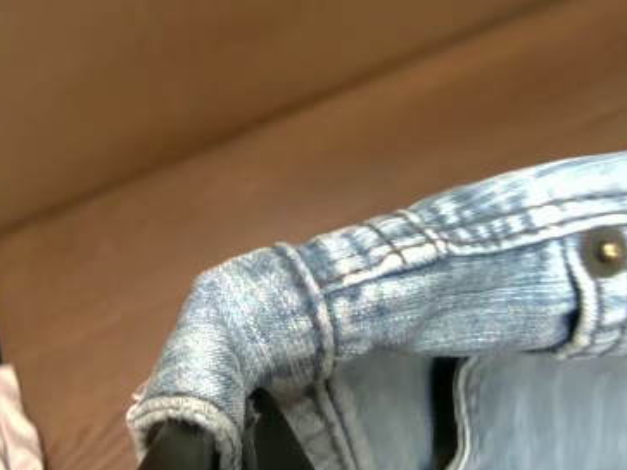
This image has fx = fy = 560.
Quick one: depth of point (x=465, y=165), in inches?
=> approximately 25.7 inches
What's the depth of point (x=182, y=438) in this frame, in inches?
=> approximately 2.9 inches
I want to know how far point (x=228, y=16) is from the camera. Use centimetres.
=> approximately 49.9 centimetres
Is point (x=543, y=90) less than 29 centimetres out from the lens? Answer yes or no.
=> no
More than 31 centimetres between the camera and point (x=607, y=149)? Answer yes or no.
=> yes
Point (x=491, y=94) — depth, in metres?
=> approximately 0.696 metres
